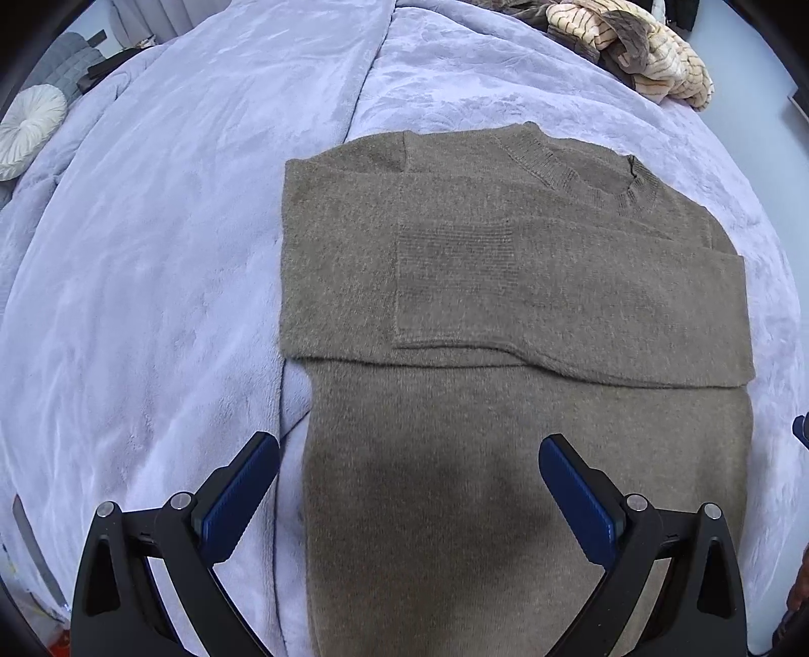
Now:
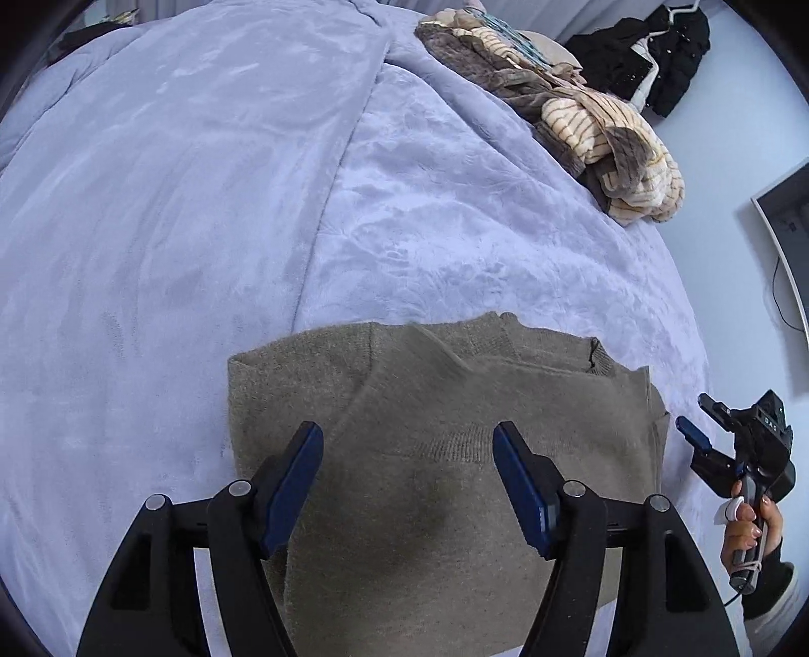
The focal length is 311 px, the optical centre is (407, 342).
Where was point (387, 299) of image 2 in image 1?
[418, 121]
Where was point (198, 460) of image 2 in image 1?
[251, 246]
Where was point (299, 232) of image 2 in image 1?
[342, 98]
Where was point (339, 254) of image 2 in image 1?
[375, 104]
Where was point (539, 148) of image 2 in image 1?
[549, 41]
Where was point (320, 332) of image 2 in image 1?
[361, 139]
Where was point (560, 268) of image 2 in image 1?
[579, 103]
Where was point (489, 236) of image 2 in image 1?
[506, 87]
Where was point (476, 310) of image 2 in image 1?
[499, 124]
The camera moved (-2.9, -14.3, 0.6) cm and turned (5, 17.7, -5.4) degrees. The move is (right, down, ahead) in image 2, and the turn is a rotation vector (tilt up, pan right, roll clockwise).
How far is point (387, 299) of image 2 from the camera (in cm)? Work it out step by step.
Same point in image 1: (418, 121)
Lens distortion: too large to triangulate
Estimated depth ~ 22.6 cm
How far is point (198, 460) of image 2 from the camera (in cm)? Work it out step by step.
Same point in image 1: (251, 246)
Lens distortion: too large to triangulate
Estimated depth ~ 15.6 cm
